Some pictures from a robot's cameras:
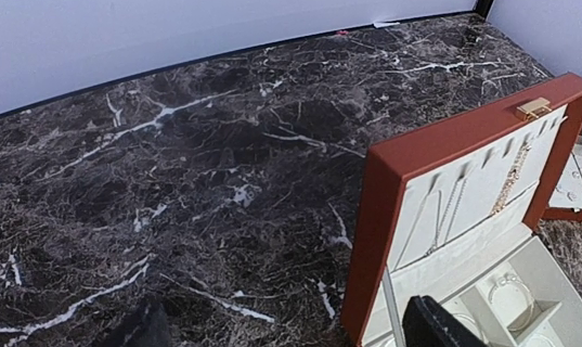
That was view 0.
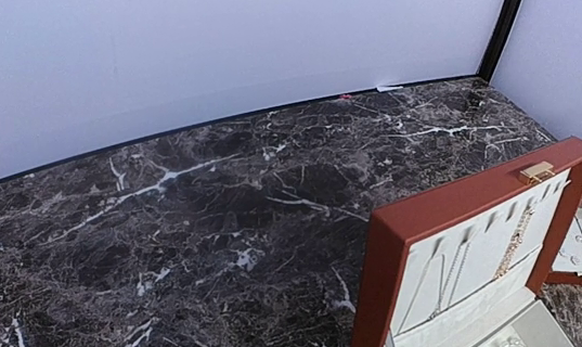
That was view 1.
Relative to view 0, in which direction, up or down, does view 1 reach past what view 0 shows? up
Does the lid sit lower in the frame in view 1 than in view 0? yes
